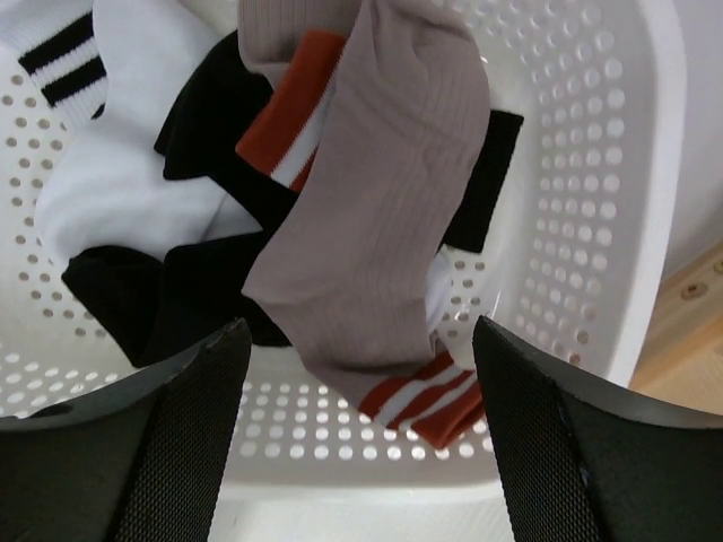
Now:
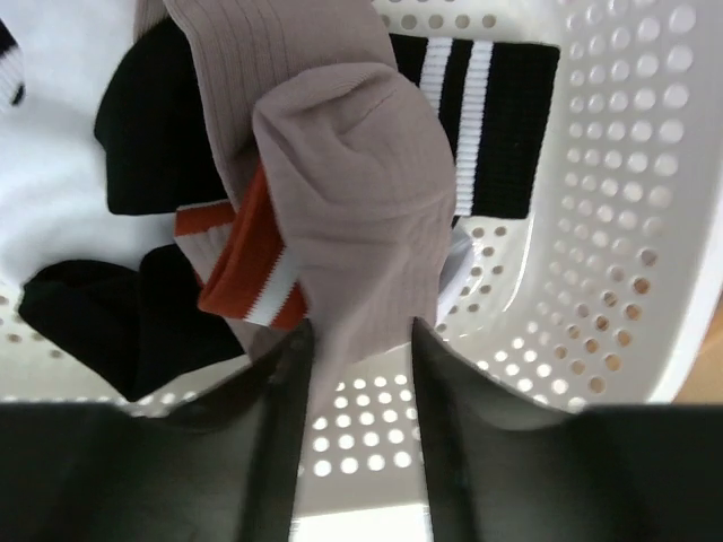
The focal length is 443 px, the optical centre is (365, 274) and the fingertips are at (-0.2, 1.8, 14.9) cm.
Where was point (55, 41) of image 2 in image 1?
[138, 75]
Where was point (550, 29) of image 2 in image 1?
[526, 102]
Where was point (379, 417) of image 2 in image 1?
[354, 417]
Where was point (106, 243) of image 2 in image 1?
[143, 236]
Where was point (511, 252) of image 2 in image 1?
[487, 287]
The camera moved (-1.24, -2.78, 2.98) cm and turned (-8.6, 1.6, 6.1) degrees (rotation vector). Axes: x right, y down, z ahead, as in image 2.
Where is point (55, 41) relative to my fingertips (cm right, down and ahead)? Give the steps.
Same point in image 1: (138, 75)
Lens distortion: small
With the camera's turn undone = (138, 75) rotated by (8.6, -1.6, -6.1) degrees = (77, 14)
Shift in y = 14 - 41 = -27 px
Pixels from centre = 14 - 274 = -260 px
Depth = (focal length * move down - pixels from centre * move ahead) / shift = (443 * (-2.78) - (-260) * 2.98) / (-27) = (-1231.54 - (-774.8)) / (-27) = -456.74 / (-27) = 16.9 cm
Right of the camera: about -12.0 cm
Down from the camera: about -9.0 cm
From the fingertips = (right, down, depth) - fingertips = (-12.0, -9.0, 16.9) - (-0.2, 1.8, 14.9) = (-11.8, -10.8, 2.0) cm
If I closed now, would that point be between the fingertips? no
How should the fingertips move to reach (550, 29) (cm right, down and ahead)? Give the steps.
Same point in image 1: (526, 102)
Lens distortion: small
With the camera's turn undone = (526, 102) rotated by (8.6, -1.6, -6.1) degrees = (500, 5)
Shift in x = 500 - 550 = -50 px
Pixels from centre = 500 - 365 = 135 px
Depth = (focal length * move right - pixels from centre * move ahead) / shift = (443 * (-1.24) - 135 * 2.98) / (-50) = (-549.32 - 402.3) / (-50) = -951.62 / (-50) = 19.0 cm
Right of the camera: about 8.1 cm
Down from the camera: about -10.6 cm
From the fingertips = (right, down, depth) - fingertips = (8.1, -10.6, 19.0) - (-0.2, 1.8, 14.9) = (8.3, -12.4, 4.1) cm
If I closed now, would that point be between the fingertips? no
